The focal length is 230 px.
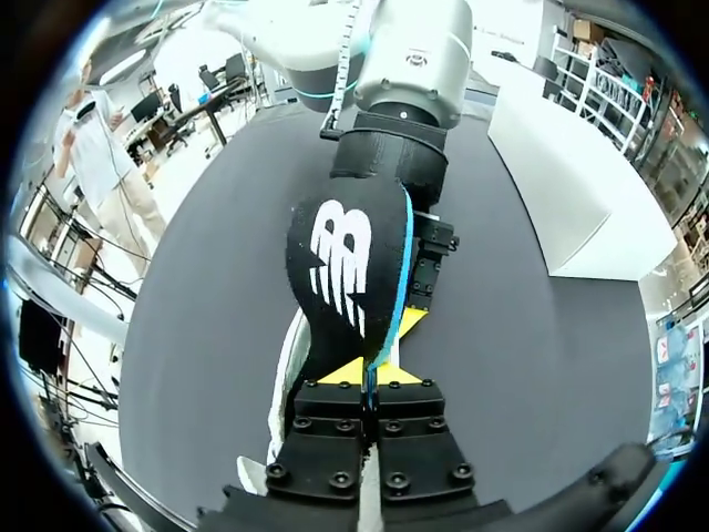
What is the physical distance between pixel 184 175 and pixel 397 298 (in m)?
3.011

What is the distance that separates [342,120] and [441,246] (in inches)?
18.13

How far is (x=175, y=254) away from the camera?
0.980 ft

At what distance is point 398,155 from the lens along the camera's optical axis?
0.103 metres

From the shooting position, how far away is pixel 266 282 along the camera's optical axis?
266 millimetres

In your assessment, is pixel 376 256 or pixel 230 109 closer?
pixel 376 256

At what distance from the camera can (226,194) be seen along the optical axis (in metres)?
0.358

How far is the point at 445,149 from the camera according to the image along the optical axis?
0.387 metres

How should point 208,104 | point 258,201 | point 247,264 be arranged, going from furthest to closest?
point 208,104 → point 258,201 → point 247,264

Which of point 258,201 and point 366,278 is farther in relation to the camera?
point 258,201

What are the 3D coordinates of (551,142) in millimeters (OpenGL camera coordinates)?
(250, 181, -211)

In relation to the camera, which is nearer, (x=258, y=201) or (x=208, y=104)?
(x=258, y=201)

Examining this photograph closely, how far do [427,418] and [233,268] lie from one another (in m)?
0.299

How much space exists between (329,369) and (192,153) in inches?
138.92

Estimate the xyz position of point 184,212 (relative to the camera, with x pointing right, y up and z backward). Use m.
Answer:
(-0.381, 0.124, -0.350)

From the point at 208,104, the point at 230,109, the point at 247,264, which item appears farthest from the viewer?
the point at 230,109

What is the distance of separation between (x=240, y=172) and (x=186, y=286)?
25.6cm

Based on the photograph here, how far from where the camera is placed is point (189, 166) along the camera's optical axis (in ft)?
6.341

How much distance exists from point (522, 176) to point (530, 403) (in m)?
0.343

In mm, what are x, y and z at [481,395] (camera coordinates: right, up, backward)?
(112, -124, -194)

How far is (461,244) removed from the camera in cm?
28.0

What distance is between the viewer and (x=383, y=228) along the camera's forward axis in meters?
0.089

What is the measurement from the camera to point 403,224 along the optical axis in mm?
88
